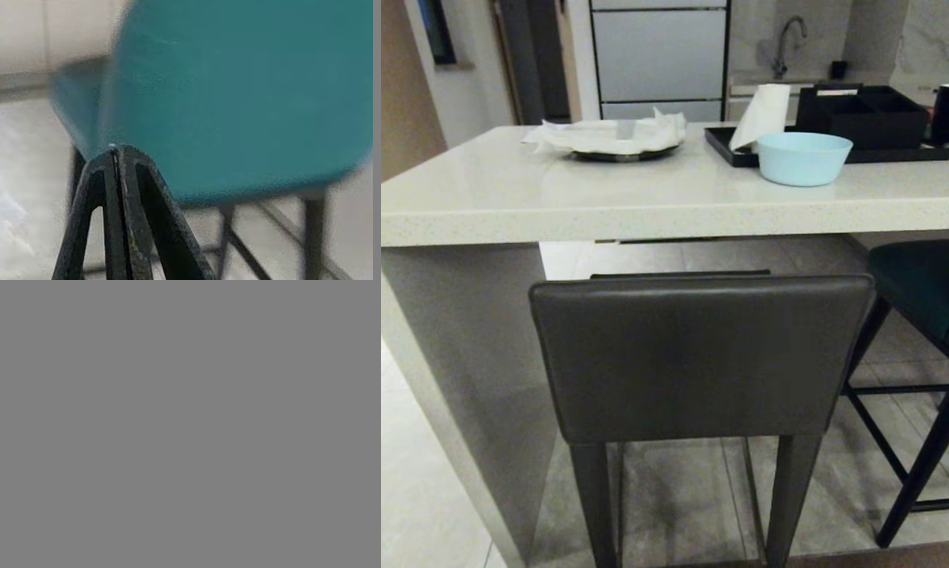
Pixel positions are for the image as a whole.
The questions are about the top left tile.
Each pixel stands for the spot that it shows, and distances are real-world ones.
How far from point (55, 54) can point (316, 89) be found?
6.127 ft

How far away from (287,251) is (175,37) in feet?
3.489

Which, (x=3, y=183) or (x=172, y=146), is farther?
(x=3, y=183)

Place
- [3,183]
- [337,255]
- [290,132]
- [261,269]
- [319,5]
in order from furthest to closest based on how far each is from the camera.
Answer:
1. [3,183]
2. [337,255]
3. [261,269]
4. [290,132]
5. [319,5]

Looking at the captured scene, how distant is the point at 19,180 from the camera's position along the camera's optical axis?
1.558 m

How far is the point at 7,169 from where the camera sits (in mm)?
1618

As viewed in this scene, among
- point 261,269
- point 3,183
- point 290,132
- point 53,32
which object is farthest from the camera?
point 53,32

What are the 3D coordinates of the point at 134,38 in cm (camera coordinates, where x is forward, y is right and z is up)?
(46.6, -5.1, 9.5)

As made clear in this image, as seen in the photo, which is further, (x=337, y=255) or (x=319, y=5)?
(x=337, y=255)

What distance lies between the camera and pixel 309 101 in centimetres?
55.9

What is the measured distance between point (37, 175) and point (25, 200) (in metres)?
0.151

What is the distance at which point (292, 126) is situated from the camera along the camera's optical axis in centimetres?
56.9

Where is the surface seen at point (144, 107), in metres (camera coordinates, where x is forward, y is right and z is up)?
(0.499, -0.045, 0.033)

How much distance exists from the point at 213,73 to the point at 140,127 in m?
0.093

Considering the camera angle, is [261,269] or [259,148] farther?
[261,269]

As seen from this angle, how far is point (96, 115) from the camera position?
24.32 inches

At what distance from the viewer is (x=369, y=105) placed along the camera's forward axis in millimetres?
609

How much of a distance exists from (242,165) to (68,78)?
0.332 meters

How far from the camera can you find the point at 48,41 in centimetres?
219.0

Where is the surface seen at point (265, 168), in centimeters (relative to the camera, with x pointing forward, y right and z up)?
(59.3, 8.8, -3.4)

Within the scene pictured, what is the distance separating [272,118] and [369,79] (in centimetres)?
11.6

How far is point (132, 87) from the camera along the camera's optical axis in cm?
49.2

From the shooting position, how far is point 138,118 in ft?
1.671
